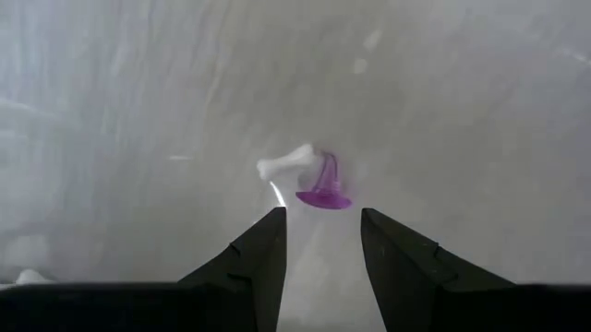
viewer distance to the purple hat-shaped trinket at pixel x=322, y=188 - 0.132m
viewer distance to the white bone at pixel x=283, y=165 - 0.129m
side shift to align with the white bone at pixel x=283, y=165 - 0.016m to the left
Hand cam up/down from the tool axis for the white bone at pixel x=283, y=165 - Up
